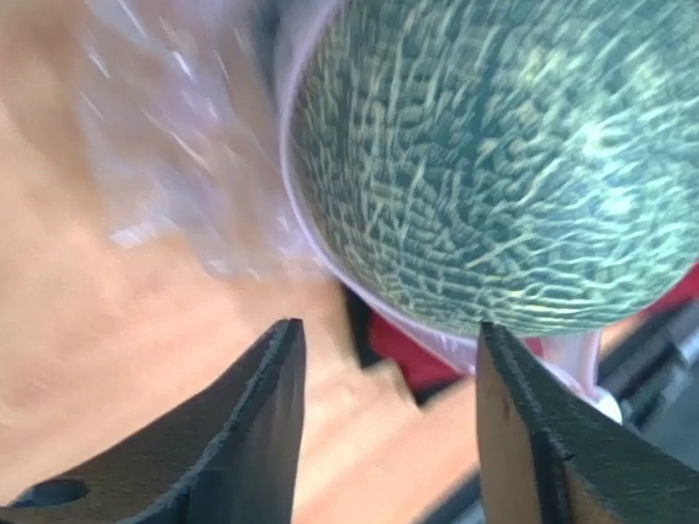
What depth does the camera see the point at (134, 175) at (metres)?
Close to 0.288 m.

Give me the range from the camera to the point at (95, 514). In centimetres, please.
Approximately 6.6 cm.

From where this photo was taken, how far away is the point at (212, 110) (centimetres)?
That's 29.8 cm.

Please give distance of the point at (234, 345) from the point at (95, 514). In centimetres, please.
It's about 25.6 cm.

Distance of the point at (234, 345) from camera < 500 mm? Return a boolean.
True

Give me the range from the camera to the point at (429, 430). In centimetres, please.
38.1 cm.

